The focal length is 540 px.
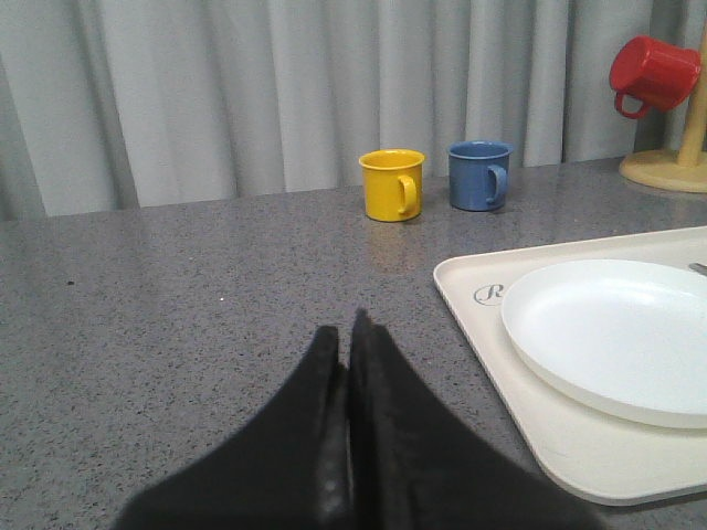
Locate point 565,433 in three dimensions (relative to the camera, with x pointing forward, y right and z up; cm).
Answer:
(31.5, 12.1, -11.1)

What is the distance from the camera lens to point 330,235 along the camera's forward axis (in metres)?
0.606

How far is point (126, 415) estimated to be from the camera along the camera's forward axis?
356 millimetres

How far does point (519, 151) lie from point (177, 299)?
0.536 metres

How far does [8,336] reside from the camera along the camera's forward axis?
1.498 feet

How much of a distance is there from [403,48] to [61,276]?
48.4 centimetres

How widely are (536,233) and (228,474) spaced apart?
0.556 meters

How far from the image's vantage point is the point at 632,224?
582 mm

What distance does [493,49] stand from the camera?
0.712 meters

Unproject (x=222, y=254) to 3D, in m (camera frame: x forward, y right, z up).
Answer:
(0.578, -0.141, -0.015)

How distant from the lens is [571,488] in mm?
273

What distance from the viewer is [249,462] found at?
2.60 inches

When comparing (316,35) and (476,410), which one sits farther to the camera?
(316,35)

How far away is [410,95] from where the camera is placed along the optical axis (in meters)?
0.730

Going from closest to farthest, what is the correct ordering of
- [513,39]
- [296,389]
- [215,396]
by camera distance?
[296,389] < [215,396] < [513,39]

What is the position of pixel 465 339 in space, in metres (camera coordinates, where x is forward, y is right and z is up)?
(0.409, 0.084, -0.075)

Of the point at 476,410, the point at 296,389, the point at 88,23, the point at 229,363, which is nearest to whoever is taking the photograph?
the point at 296,389

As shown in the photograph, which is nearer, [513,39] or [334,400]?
[334,400]

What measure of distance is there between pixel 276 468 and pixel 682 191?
2.374ft

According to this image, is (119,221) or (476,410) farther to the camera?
(119,221)

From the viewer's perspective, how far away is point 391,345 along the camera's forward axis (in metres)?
0.108

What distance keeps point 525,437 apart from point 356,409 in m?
0.236

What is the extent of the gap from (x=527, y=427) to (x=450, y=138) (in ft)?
1.742
